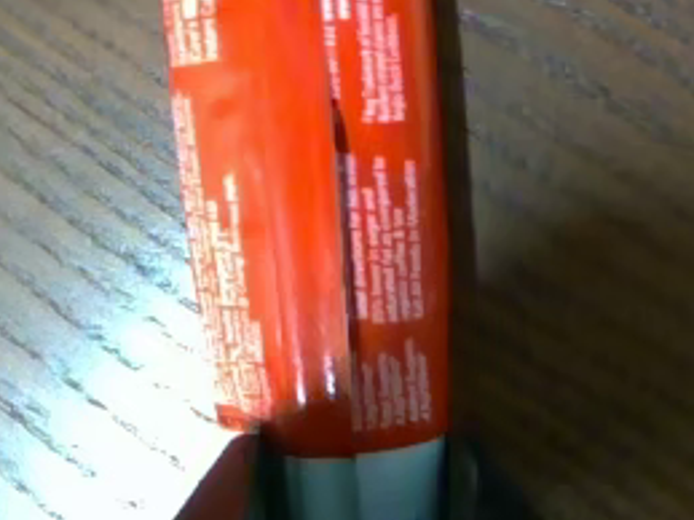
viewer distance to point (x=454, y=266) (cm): 9.8
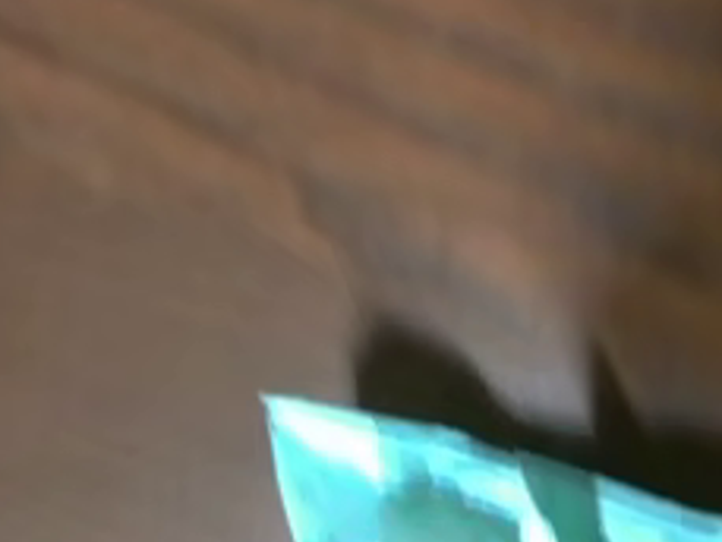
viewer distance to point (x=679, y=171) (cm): 14.2
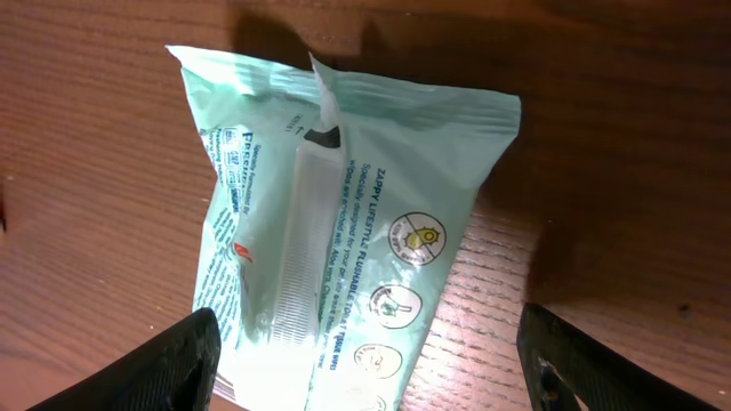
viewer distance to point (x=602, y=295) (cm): 9.5
